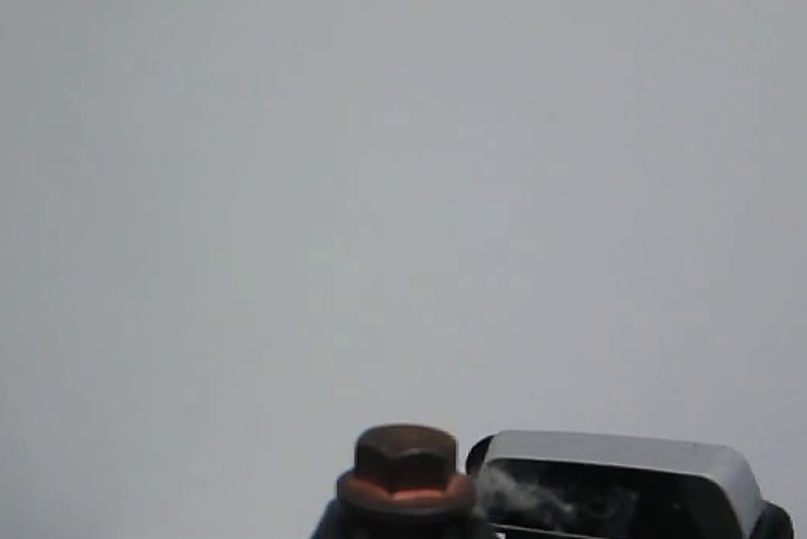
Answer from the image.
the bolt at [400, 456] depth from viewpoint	4.0 inches
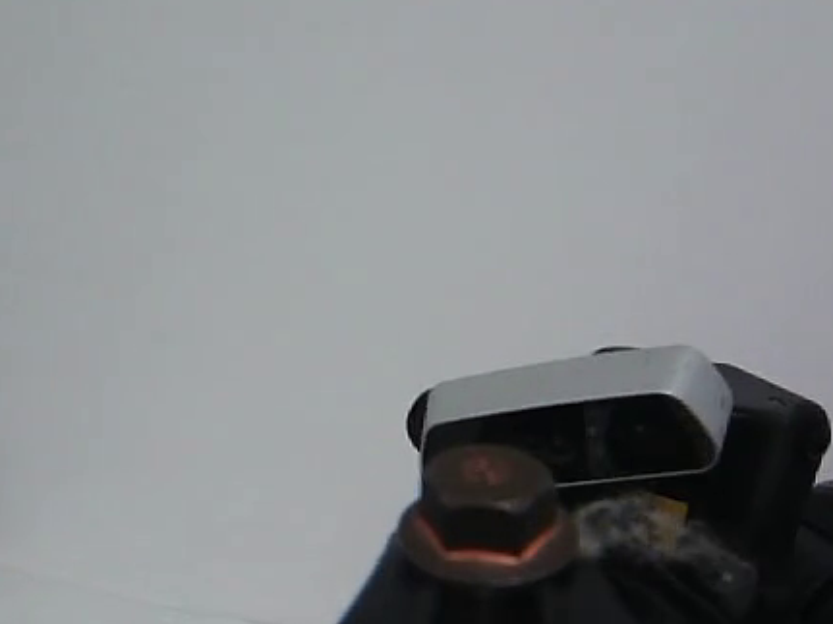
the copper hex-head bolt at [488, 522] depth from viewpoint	3.8 inches
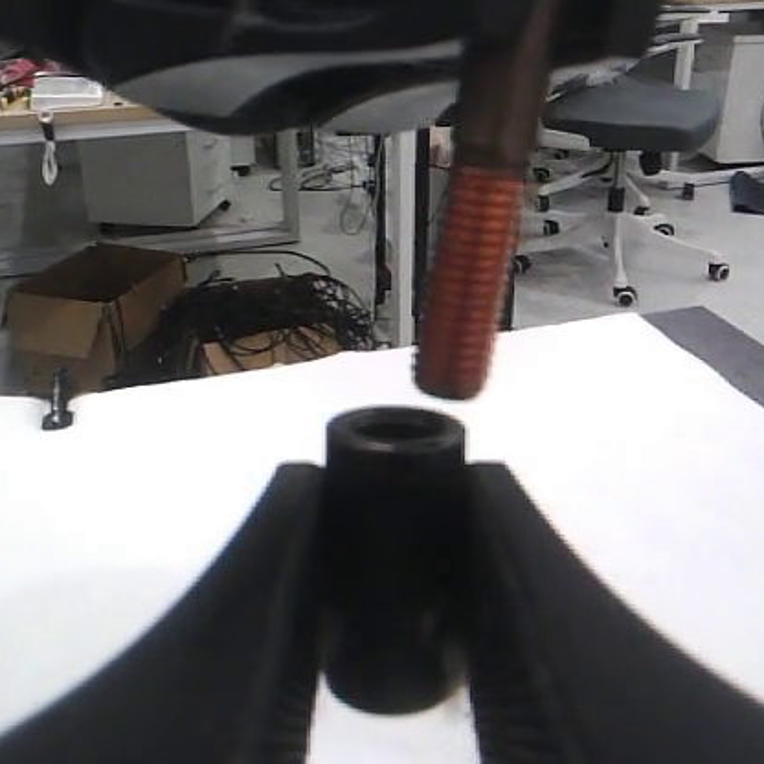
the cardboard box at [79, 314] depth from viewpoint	77.2 inches
